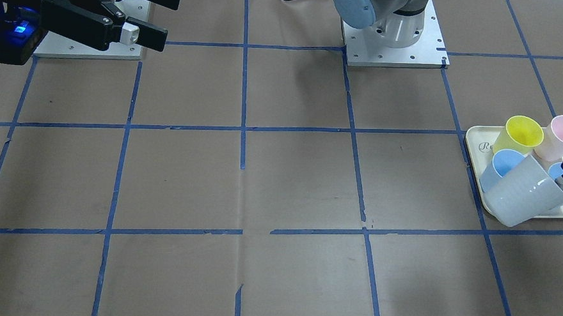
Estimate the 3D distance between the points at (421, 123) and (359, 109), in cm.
14.3
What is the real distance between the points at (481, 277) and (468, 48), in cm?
58.4
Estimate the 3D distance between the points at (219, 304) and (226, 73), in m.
0.528
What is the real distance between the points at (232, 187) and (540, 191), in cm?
53.8
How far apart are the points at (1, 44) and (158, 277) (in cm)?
48.8
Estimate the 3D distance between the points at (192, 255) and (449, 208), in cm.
51.7
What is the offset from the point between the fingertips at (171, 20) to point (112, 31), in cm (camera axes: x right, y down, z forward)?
-3.7, 3.1, -6.4
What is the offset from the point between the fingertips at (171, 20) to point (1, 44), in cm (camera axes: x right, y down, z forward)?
-16.3, 3.0, -1.8
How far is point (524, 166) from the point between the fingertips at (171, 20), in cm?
47.6
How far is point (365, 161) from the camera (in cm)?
94.1
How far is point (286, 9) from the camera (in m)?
1.150
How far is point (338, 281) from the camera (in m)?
0.810
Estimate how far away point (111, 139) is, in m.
0.940
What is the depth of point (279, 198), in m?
0.892
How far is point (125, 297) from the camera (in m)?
0.782
